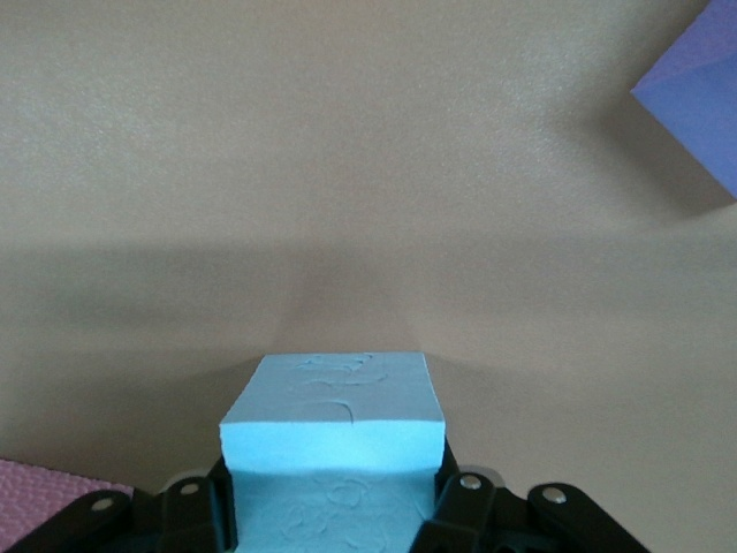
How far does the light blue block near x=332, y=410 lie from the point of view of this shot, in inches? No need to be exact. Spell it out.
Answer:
Five inches.
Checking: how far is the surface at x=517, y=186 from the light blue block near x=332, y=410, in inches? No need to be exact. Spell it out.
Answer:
Four inches.
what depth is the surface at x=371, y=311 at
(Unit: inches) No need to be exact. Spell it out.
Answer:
Seven inches.
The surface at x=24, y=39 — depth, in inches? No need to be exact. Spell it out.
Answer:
Six inches.
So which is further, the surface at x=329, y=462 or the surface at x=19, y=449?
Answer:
The surface at x=19, y=449.
